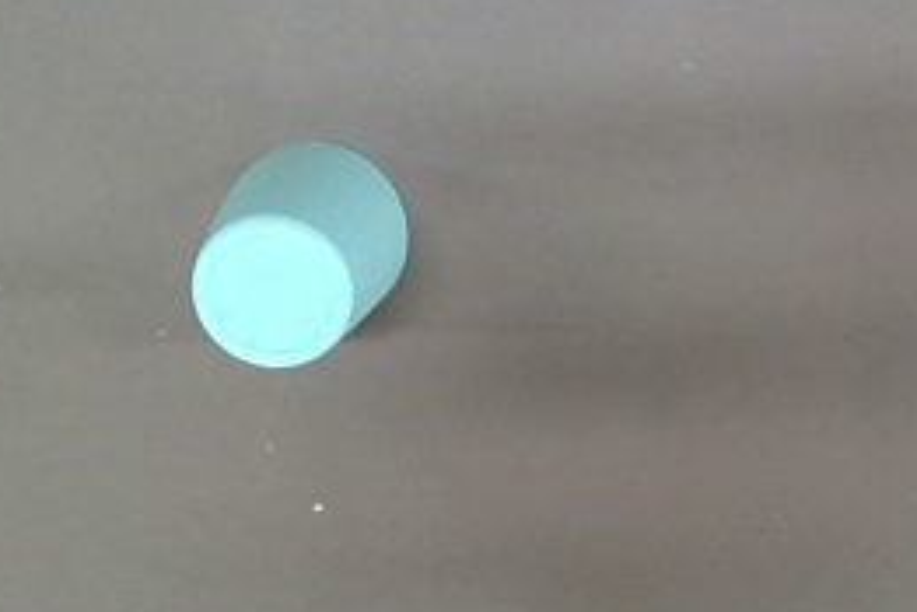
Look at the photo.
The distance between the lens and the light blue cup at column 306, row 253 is 46.1cm.
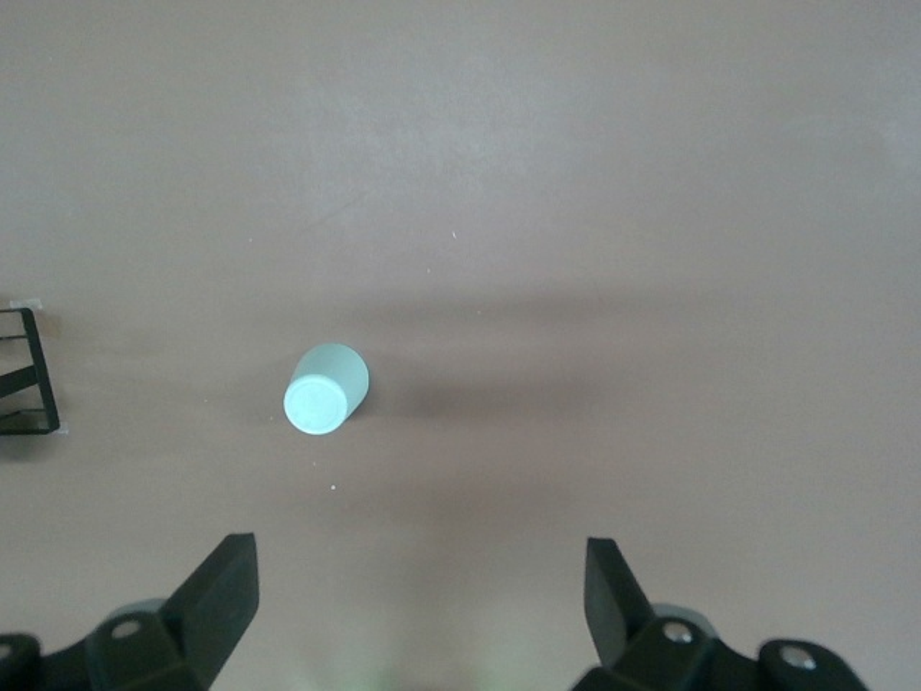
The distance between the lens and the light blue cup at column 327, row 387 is 48.4cm.
